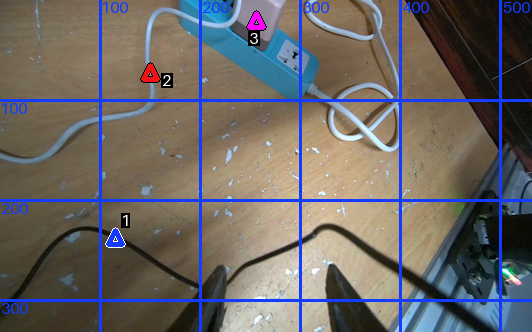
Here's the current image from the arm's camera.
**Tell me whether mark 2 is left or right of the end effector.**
Left.

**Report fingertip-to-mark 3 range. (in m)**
0.19 m.

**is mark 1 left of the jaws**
Yes.

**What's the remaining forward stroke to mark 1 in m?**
0.04 m.

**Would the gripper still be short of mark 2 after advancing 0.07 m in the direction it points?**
Yes.

